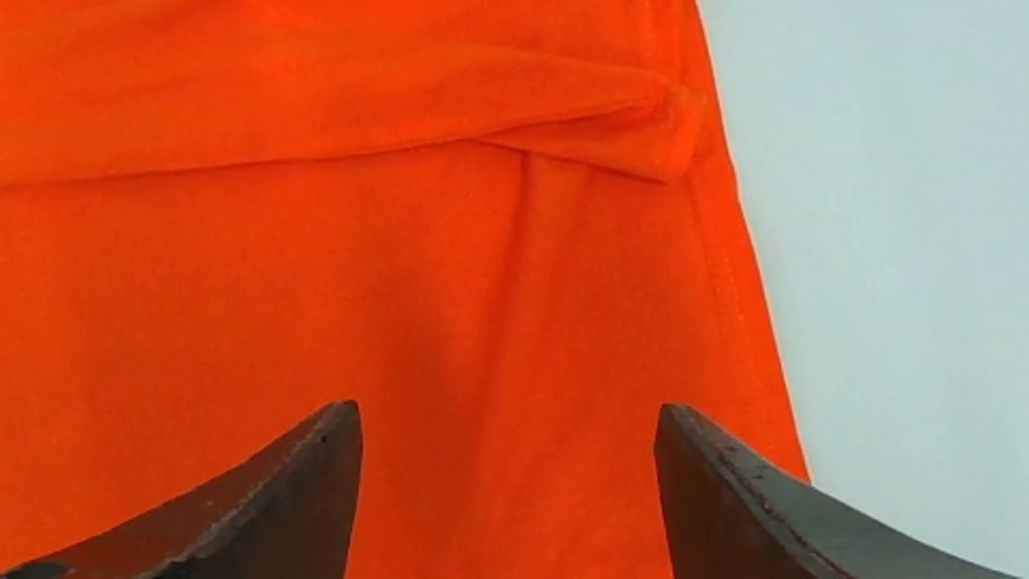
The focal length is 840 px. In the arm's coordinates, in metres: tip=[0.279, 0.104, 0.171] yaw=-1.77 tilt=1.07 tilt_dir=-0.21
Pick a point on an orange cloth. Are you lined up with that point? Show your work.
Orange cloth: at (178, 182)
Going straight down, the gripper lands at: (504, 451)
Error right in the image ≈ -0.120 m
Error up in the image ≈ 0.099 m
Image right, in the arm's axes = (cos(yaw), sin(yaw)) = (cos(-1.77), sin(-1.77)) = (-0.198, -0.980)
Image up, in the arm's axes = (-sin(yaw), cos(yaw)) = (0.980, -0.198)
Move = error right × image right + error up × image up = -0.120 × (-0.198, -0.980) + 0.099 × (0.980, -0.198) = (0.121, 0.098) m
New position = tip + move = (0.279, 0.104) + (0.121, 0.098) = (0.400, 0.202) m
Distance to move = √(0.121² + 0.098²) = 0.156 m
Lined up (within 0.02 m)? 0.156 ≥ 0.02, so no
